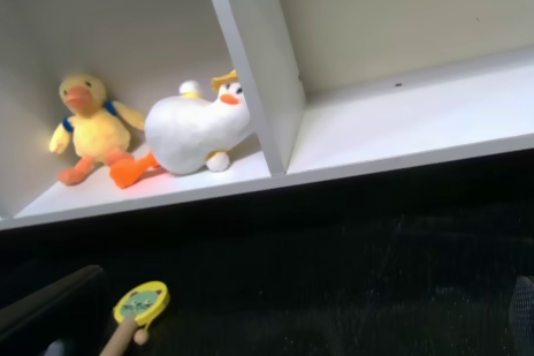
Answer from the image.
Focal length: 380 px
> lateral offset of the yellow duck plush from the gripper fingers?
0.238 metres left.
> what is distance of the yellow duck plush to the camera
The camera is 0.451 metres from the yellow duck plush.
